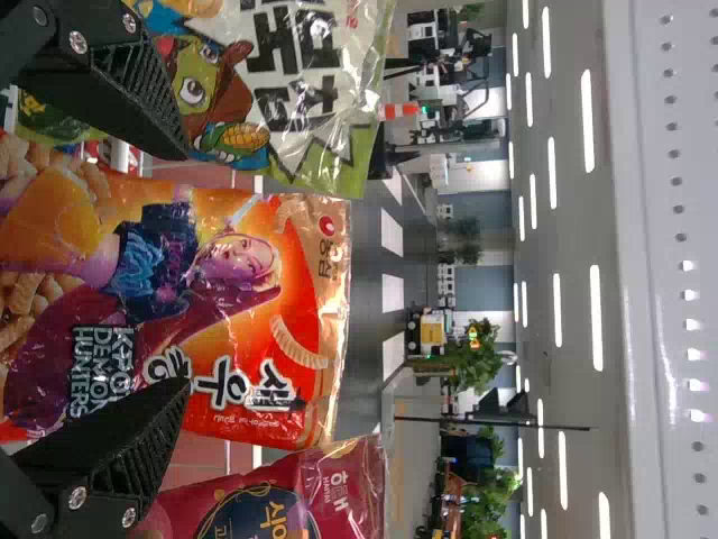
**Question:** Quick one: depth of the spot at (x=250, y=396)?
**Answer:** ~257 mm.

**Question:** Tell me if the spot at (x=16, y=243) is nearer to the camera than 390 mm. Yes or no?
**Answer:** Yes.

**Question:** Give me the direct distance from the spot at (x=0, y=405) to the spot at (x=677, y=209).
**Answer:** ~372 mm.

**Question:** I want to know how far the spot at (x=0, y=405) is from the camera.
**Answer:** ~223 mm.

**Question:** how far away is the spot at (x=666, y=124) from the camera in this shot
**Answer:** ~244 mm.

**Question:** The spot at (x=677, y=209) — depth?
**Answer:** ~241 mm.

**Question:** The spot at (x=606, y=76) is how far from the camera?
**Answer:** ~251 mm.

**Question:** What's the distance to the spot at (x=227, y=225) from the camera position?
**Answer:** ~258 mm.

